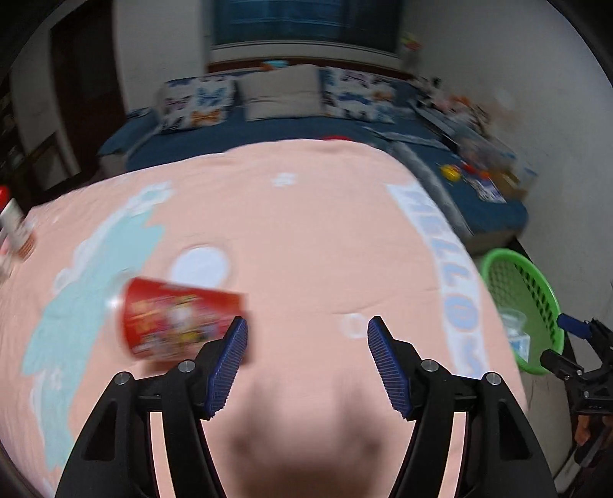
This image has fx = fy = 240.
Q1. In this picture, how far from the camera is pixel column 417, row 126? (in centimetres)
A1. 156.8

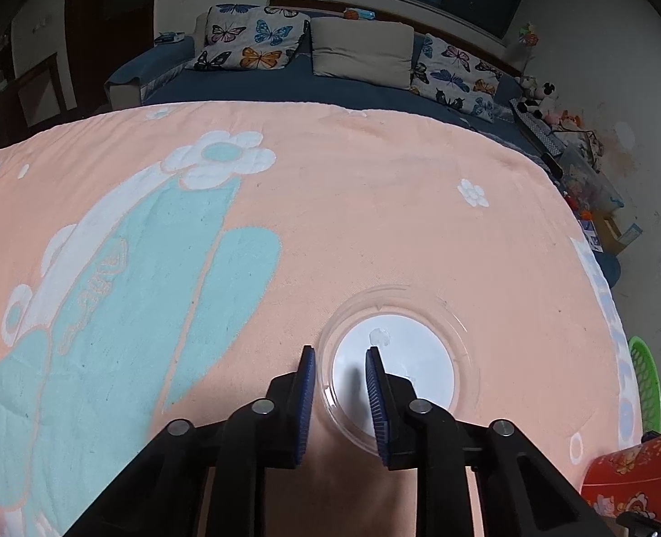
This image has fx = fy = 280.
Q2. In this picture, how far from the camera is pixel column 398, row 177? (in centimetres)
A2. 24.2

